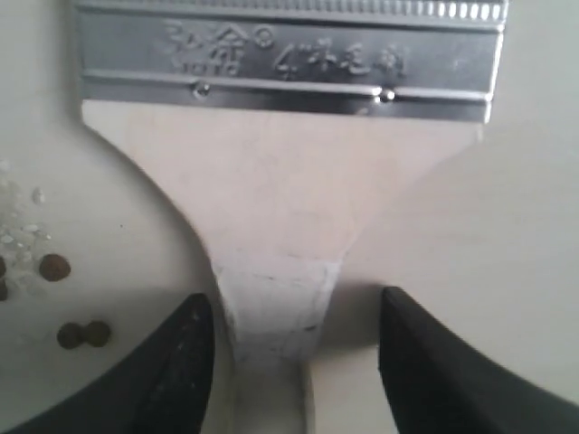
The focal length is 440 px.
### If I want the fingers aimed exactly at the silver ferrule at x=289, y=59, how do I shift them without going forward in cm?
Left by 0.1 cm / up by 6.8 cm

